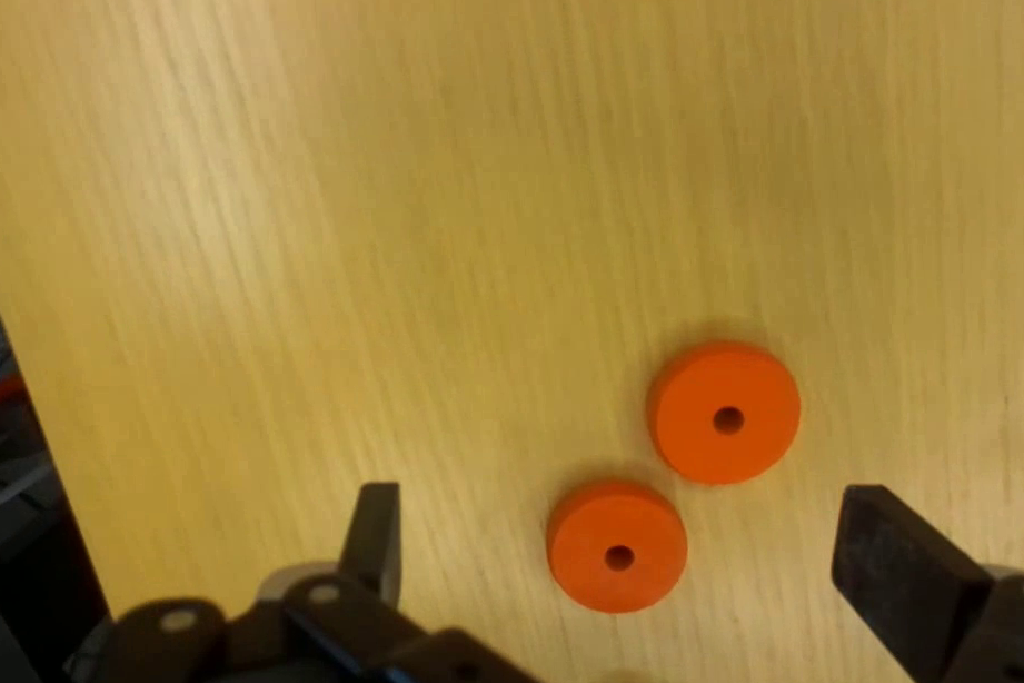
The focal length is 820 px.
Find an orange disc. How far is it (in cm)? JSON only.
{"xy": [615, 524], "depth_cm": 21.2}
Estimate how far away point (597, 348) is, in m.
0.207
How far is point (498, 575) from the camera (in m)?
0.230
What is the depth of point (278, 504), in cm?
22.7
